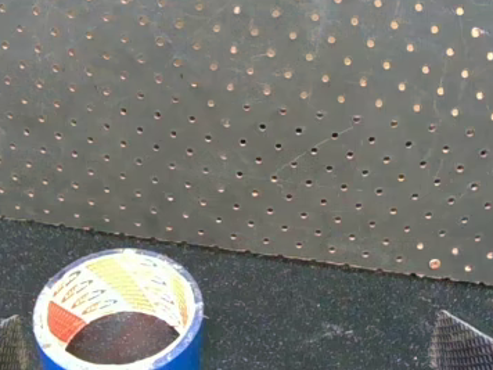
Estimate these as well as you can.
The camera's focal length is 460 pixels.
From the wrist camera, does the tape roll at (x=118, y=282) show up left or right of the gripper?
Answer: Left
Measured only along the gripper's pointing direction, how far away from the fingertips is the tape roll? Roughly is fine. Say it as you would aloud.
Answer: Six inches
